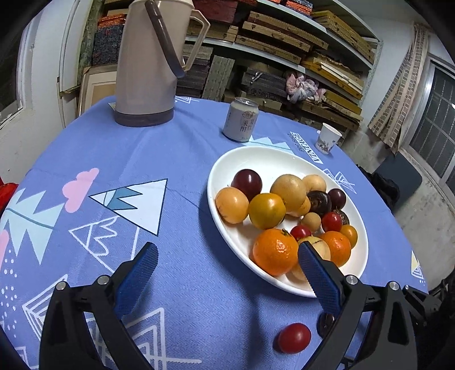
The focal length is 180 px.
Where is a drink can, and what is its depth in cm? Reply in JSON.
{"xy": [241, 119], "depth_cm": 33.6}
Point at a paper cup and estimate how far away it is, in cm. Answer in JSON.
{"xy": [328, 138], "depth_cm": 45.7}
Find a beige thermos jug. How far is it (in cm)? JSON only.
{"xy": [148, 63], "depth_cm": 24.2}
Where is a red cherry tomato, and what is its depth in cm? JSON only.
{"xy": [294, 337], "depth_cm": 10.5}
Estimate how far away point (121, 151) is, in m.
0.252
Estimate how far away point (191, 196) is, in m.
0.224
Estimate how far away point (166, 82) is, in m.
0.298
